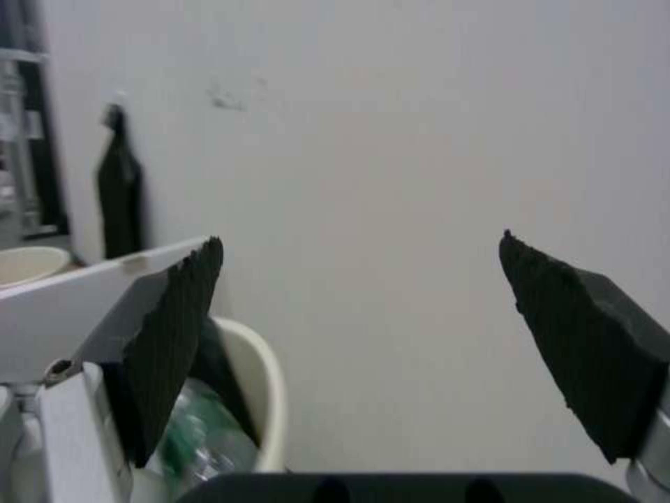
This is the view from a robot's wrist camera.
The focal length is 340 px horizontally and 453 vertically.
**Question:** Need depth of the point at (300, 369) from the camera.
1) 0.690 m 2) 0.328 m 3) 0.476 m 4) 0.226 m
**Answer:** 1)

**Question:** distance from camera to the point at (475, 164)?
1) 0.217 m 2) 0.415 m
**Answer:** 2)

**Question:** Would you say the point at (328, 372) lies more than 2 m from where the camera is?
1) Yes 2) No
**Answer:** 2)

**Question:** Looking at this photo, would you say the point at (640, 276) is nearer to the camera than the point at (88, 184)?
1) No 2) Yes
**Answer:** 2)

**Question:** For the log: distance between the point at (300, 369) and the point at (475, 164)?
1) 0.448 m 2) 0.815 m 3) 1.480 m 4) 0.247 m
**Answer:** 1)

**Question:** How far away from the viewer does the point at (407, 179) sit?
1) 0.472 m 2) 0.212 m 3) 0.142 m 4) 0.317 m
**Answer:** 1)

**Question:** How far is the point at (618, 74) from where the picture was taken?
1) 0.995 m 2) 0.566 m 3) 0.322 m
**Answer:** 3)

